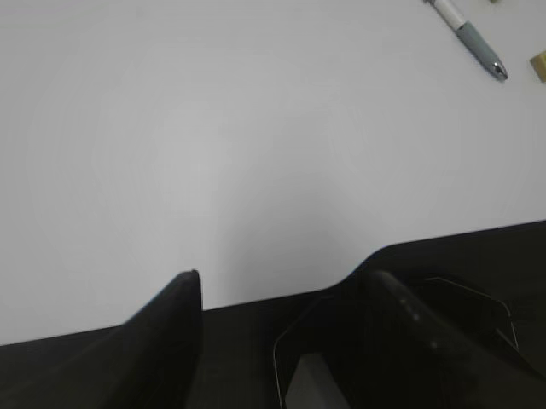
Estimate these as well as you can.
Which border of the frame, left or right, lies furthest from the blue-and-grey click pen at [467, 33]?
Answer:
left
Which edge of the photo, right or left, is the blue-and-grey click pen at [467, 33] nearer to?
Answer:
right
